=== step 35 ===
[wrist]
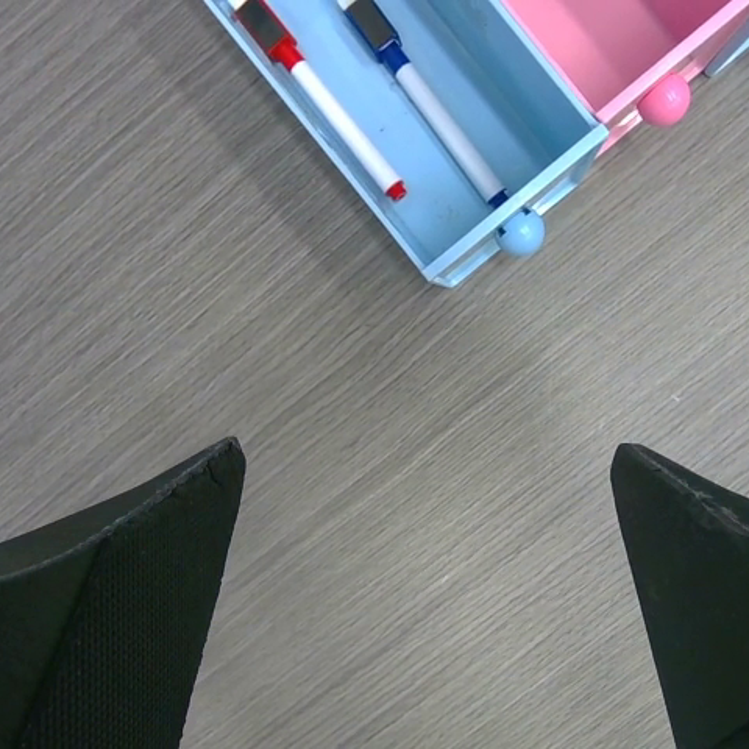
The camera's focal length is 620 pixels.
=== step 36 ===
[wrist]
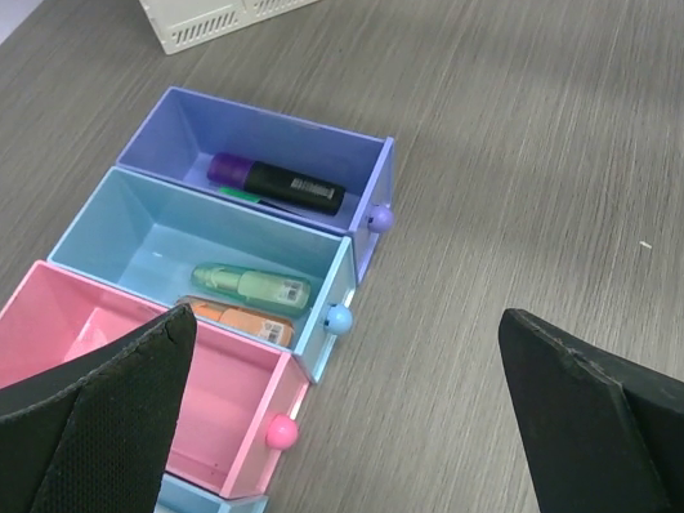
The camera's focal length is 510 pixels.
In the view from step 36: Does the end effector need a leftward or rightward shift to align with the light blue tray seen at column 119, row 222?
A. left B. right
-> A
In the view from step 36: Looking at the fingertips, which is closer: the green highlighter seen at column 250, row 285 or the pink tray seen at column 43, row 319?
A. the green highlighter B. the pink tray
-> A
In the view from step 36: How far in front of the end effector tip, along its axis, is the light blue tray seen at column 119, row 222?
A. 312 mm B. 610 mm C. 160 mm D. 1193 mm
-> C
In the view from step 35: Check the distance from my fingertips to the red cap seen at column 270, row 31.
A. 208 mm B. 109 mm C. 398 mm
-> A
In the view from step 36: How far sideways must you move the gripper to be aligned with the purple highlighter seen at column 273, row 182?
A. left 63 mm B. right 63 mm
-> A
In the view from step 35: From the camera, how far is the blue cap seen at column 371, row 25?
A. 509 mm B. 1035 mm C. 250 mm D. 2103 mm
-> C
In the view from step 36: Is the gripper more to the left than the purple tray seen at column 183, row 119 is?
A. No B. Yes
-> A
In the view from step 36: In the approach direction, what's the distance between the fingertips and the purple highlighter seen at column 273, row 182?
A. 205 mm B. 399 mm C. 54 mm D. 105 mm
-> A
